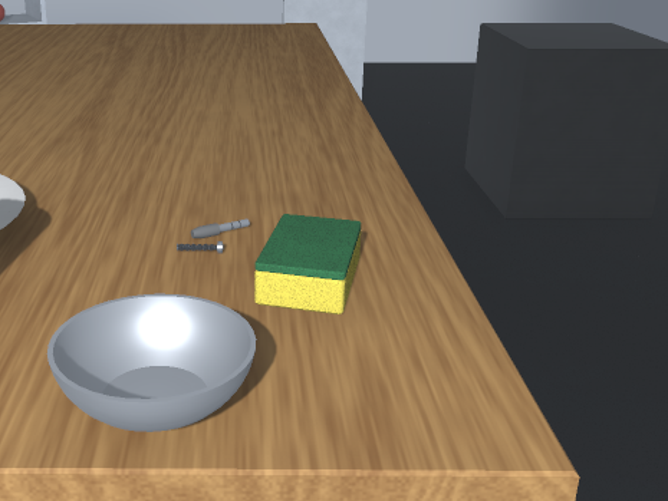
Taking depth into account, what's the distance between the plug located at 217,228 and the sponge located at 308,264?
5.5 inches
Depth estimate for the plug located at 217,228, please.
26.0 inches
How far away does the bowl located at 151,359 sit from the point where this was shot?
18.8 inches
Along the optical axis, what's the offset from the sponge located at 308,264 to the spot at 631,260?
74.9 inches
Range to the spot at 20,201?
26.4 inches
When you look at this picture and think about how far things are from the camera, which would you say is nearer, the spot at 282,227 or the spot at 213,346?
The spot at 213,346
